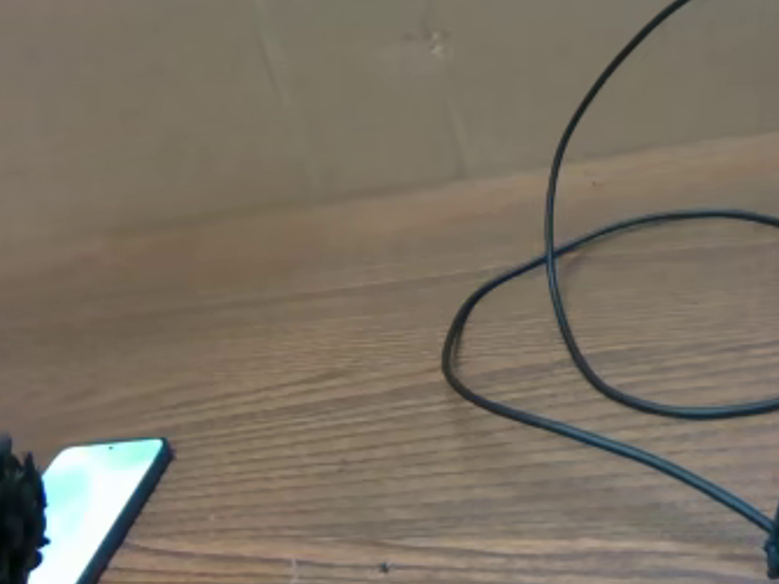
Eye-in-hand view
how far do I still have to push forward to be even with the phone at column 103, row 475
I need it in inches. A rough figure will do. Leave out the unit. 9
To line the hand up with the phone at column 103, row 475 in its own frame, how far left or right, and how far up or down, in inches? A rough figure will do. left: 7, down: 9
